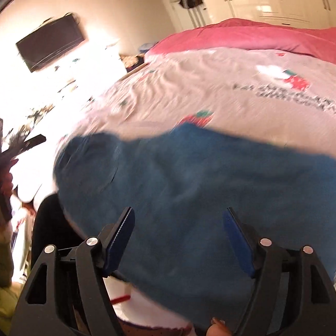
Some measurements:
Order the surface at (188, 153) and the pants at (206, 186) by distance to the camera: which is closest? The pants at (206, 186) sits closer.
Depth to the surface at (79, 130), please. About 19.2 inches.
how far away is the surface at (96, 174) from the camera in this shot The camera is 9.8 inches from the surface at (96, 174).
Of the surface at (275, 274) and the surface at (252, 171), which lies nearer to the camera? The surface at (275, 274) is closer to the camera.
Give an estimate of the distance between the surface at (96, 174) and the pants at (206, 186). 7.3 inches or so.
